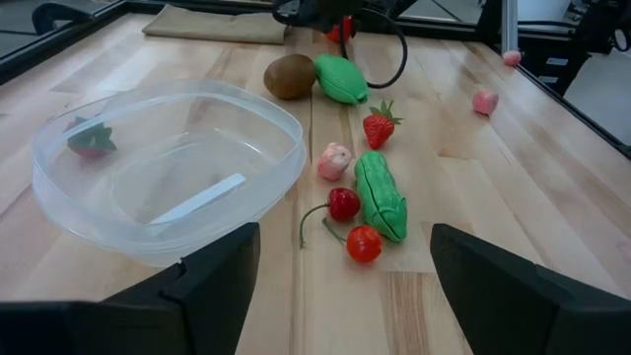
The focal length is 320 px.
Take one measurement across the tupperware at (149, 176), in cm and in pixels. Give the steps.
Physical span ≈ 17.1 cm
Endpoints: (44, 212), (300, 126)
Span in pixels = √((300 - 44)² + (212 - 126)²) = 270 px
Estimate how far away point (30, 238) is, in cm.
21.0
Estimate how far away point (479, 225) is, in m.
0.241
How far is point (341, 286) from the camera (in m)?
0.197
